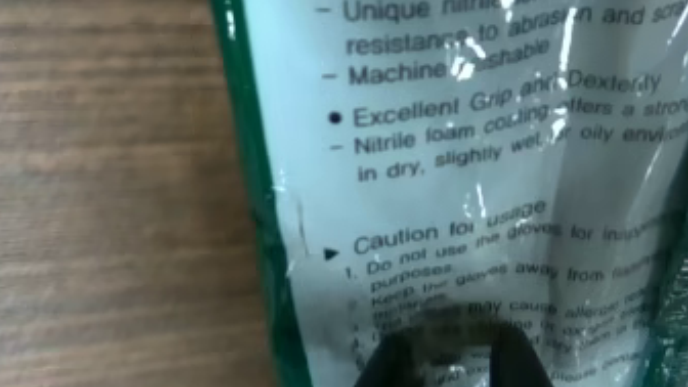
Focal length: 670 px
**How far is the surface at (584,138) located from the surface at (230,168)? [centimetres] Number only.**
4.2

**What's the straight distance from the surface at (648,340) over to the surface at (316,222)? [centimetres] Number only.**
5.4

**Please estimate how far the surface at (265,287) lies from the surface at (598,314). [centimetres] Number only.**
4.4

**depth of the surface at (584,138)
[centimetres] Number only.**
7.4

**How far from the camera would you say the surface at (648,340) is? [centimetres] Number only.**
9.4

**What's the range from the camera to the surface at (598,314)? [centimetres] Number only.**
8.8

**What depth would a depth sensor at the camera report for the surface at (230,168)? [centimetres] Number only.**
8.2

**What distance is the surface at (666,195) from the camera at? [centimetres] Number only.**
7.9

